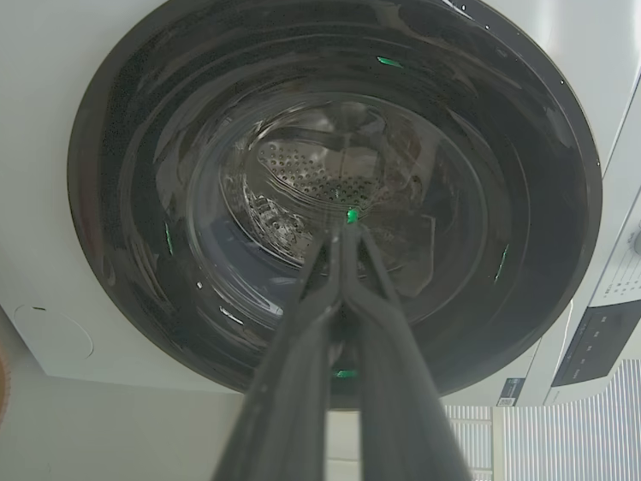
Of point x=20, y=172 and point x=581, y=248, the camera is closer to point x=581, y=248.
The distance of point x=581, y=248 from point x=571, y=37 is about 0.191 meters.
Of point x=571, y=37 and point x=5, y=442, the one farther from the camera is point x=5, y=442.
Between point x=234, y=306 and point x=224, y=114, the one closer to the camera is point x=224, y=114.
